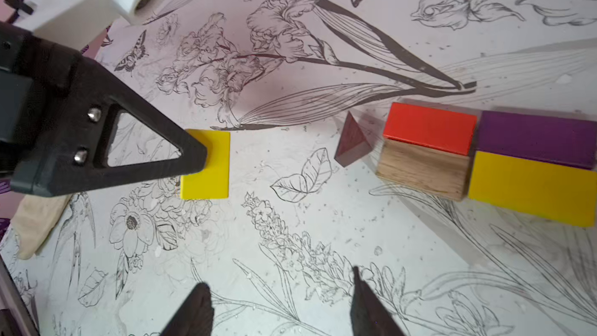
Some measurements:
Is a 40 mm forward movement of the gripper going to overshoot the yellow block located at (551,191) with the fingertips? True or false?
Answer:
False.
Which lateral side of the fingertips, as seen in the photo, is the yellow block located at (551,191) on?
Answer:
Right.
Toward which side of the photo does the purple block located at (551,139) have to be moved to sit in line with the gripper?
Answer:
Left.
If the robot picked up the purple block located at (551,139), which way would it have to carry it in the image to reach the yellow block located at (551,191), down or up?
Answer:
Down.
